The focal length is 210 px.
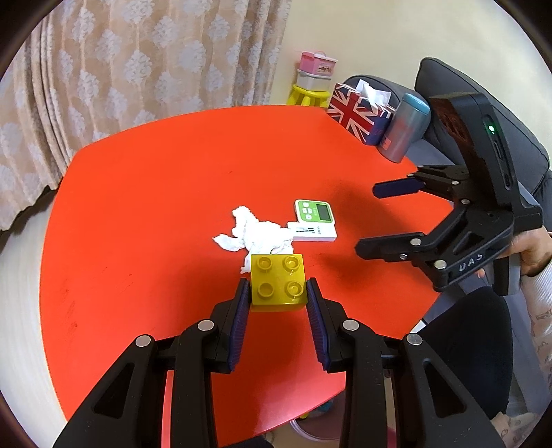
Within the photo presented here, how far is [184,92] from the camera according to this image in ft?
2.75

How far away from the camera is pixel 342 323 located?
0.259ft

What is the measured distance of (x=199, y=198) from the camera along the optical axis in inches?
9.70

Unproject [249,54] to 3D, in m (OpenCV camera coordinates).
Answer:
(-0.164, -1.013, 0.875)

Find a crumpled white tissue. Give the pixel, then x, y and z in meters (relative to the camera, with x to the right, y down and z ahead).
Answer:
(254,234), at (-0.024, 0.001, 0.207)

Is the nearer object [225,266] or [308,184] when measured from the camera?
[225,266]

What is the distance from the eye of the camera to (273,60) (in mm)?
951

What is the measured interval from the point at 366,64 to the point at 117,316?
5.623 ft

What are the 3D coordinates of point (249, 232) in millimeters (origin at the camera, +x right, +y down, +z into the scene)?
(-28, -2, 206)

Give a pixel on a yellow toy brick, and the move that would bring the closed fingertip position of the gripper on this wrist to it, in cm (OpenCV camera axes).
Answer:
(278, 283), offset (0.0, -0.7, -1.4)

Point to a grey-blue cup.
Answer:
[407,128]

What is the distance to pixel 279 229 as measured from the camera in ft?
0.71

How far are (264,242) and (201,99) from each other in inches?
44.06

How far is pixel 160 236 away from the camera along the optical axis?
0.20 metres

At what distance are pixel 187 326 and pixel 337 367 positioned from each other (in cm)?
14.2

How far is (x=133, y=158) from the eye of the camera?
273 millimetres

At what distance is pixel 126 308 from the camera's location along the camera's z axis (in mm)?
153

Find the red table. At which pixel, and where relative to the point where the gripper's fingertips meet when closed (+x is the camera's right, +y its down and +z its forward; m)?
[145, 193], offset (-0.175, -0.088, 0.105)

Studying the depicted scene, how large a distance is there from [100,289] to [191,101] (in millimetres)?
1103

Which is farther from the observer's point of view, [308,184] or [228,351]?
[308,184]

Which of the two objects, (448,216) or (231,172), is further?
(231,172)

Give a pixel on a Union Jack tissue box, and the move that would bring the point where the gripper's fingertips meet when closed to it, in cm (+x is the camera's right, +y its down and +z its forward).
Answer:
(359, 114), offset (18.4, -30.7, 27.2)
